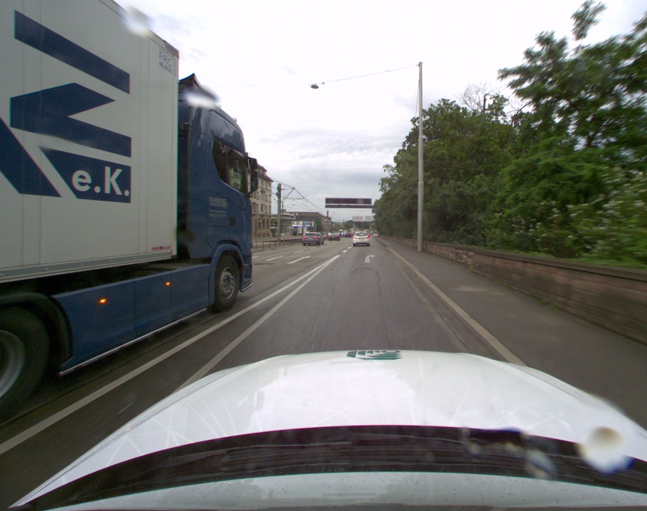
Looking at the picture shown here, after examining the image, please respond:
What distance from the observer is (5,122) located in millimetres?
2916

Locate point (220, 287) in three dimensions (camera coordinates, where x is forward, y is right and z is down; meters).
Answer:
(6.41, -1.82, 0.54)

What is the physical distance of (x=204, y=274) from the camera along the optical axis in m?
5.95

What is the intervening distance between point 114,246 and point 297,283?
5788 mm

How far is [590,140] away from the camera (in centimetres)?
962

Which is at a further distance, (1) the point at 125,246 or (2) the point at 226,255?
(2) the point at 226,255

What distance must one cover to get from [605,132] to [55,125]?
13531 mm

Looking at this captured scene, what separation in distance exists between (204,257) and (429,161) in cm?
1997

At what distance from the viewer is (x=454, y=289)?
7253 millimetres

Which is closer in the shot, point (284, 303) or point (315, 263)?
point (284, 303)

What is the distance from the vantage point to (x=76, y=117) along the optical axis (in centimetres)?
341

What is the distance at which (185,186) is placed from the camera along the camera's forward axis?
5.30 m

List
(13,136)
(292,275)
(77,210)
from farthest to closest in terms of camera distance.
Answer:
1. (292,275)
2. (77,210)
3. (13,136)

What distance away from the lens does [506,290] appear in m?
6.89

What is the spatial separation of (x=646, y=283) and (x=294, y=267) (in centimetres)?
1068

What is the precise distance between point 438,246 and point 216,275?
43.1ft

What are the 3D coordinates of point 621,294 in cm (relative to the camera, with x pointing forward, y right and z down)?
(395, 398, 53)

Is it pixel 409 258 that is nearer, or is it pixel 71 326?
pixel 71 326

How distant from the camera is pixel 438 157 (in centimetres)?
2187

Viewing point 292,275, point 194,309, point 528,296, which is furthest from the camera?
point 292,275

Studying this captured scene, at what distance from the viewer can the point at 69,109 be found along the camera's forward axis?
131 inches

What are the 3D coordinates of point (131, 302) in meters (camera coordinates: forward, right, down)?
(4.26, -2.18, 0.52)

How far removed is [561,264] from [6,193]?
23.0 ft
